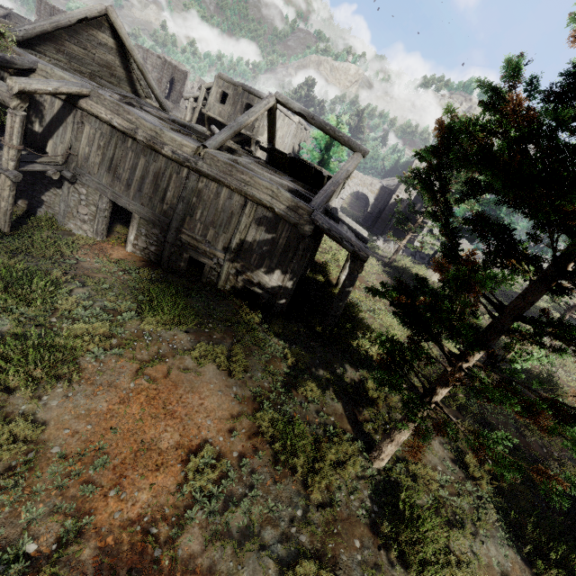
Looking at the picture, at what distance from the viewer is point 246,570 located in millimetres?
4512

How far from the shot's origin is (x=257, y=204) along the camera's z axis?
10180mm

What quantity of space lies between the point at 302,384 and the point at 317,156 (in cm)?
2299

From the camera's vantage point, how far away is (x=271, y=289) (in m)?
10.9

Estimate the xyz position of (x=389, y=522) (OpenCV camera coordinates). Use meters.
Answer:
(2.05, 4.75, 5.84)

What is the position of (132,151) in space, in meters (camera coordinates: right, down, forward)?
(-5.73, -5.03, 10.63)

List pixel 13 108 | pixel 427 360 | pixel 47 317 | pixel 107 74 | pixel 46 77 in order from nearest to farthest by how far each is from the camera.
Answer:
pixel 427 360, pixel 47 317, pixel 13 108, pixel 46 77, pixel 107 74

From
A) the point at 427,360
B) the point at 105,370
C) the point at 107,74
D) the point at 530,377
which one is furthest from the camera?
the point at 107,74

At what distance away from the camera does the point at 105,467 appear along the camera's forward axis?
5023mm

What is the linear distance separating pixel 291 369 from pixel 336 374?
5.26 feet

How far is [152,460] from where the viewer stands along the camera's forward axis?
5.36m

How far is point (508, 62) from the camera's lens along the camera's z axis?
3547 millimetres

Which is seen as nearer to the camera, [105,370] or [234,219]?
[105,370]

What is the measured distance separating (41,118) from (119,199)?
4.09 meters

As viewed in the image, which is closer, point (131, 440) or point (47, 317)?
point (131, 440)

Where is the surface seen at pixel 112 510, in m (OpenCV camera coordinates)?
(-2.83, 3.58, 4.63)

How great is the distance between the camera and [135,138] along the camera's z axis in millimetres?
10375

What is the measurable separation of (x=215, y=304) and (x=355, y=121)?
62719 millimetres

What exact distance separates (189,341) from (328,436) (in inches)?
170

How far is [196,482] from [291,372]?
3.76 metres

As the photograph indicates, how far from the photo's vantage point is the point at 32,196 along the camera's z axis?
12055 millimetres

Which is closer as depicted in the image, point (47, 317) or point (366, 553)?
point (366, 553)

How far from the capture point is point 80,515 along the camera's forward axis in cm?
441
